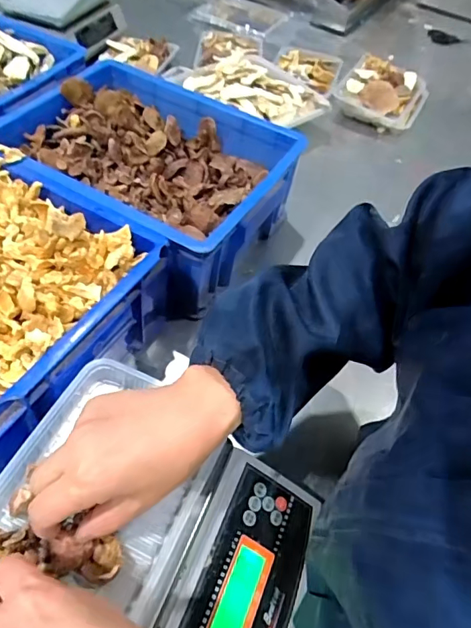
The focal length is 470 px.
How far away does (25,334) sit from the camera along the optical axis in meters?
0.396

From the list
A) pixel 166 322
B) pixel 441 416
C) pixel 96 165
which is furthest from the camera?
pixel 96 165

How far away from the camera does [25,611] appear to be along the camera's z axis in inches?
9.18

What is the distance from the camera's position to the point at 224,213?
59.4 cm

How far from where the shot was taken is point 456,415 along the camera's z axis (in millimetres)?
219

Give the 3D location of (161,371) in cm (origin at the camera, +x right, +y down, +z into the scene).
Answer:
(-8.4, 6.5, 52.9)

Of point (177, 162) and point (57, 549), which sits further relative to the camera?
point (177, 162)

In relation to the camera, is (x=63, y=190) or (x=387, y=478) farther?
(x=63, y=190)

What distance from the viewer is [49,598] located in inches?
9.42

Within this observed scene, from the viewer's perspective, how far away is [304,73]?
97.3 cm

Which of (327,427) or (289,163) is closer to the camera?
(327,427)

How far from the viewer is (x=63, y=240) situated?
1.438 ft

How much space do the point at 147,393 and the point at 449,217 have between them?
0.755 ft

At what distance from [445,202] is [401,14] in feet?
4.369

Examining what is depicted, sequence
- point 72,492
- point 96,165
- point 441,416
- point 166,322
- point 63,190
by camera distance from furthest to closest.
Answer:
point 96,165, point 166,322, point 63,190, point 72,492, point 441,416

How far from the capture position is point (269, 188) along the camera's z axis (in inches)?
21.59

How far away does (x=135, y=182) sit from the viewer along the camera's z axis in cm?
65.0

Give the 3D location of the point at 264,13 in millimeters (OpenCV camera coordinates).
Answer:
(73, -768, 1207)

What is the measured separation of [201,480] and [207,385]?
0.092 meters

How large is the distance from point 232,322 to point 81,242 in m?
0.225

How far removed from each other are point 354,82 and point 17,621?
0.938 metres

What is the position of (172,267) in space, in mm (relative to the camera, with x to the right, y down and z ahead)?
(-73, -53, 538)

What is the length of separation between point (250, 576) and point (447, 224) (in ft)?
0.970
